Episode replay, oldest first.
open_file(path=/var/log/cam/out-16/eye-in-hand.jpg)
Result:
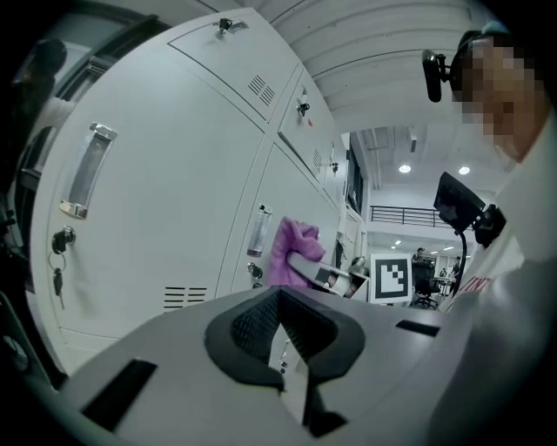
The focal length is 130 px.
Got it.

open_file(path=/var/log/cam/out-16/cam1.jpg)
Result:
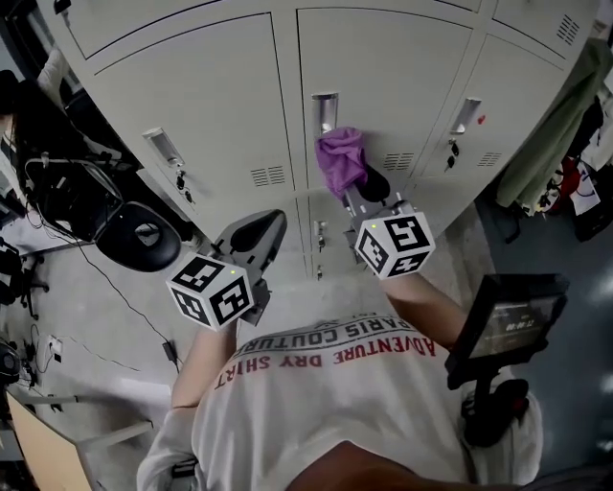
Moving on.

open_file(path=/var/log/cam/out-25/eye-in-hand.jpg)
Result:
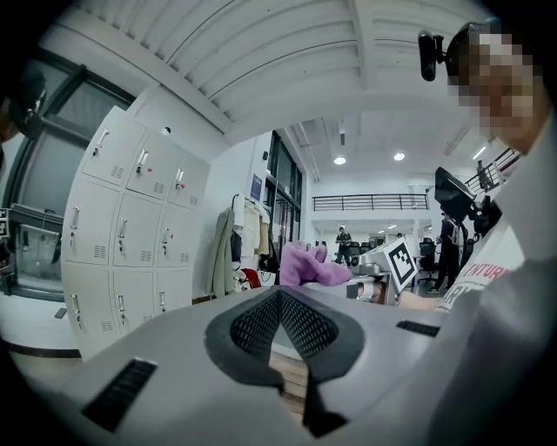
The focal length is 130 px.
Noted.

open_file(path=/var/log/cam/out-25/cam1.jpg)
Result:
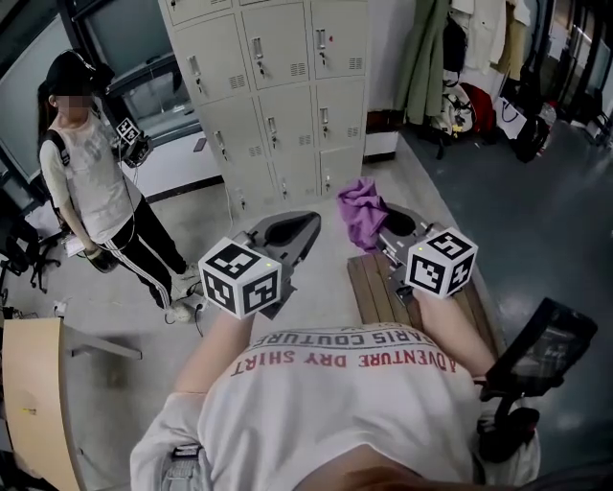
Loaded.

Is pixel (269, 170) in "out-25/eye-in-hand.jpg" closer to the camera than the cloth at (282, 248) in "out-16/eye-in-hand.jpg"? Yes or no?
No.
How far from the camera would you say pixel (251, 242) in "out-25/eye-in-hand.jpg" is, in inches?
Roughly 70.3 inches.
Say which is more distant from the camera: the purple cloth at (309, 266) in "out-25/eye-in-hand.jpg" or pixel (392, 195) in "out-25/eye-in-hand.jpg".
Pixel (392, 195) in "out-25/eye-in-hand.jpg".
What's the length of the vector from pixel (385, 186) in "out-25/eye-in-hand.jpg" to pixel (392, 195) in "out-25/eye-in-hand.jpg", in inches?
Roughly 21.4 inches.
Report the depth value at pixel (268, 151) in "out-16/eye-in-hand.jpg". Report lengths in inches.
Roughly 10.5 inches.
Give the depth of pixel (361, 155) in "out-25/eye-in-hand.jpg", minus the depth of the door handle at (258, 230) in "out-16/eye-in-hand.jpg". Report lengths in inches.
178.7 inches.
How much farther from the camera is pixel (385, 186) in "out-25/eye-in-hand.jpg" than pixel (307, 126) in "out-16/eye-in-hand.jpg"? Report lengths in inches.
193.9 inches.
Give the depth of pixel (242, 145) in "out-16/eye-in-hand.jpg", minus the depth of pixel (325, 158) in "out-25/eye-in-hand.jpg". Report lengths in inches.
-207.7 inches.
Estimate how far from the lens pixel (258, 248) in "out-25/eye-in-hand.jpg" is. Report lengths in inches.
Roughly 75.1 inches.
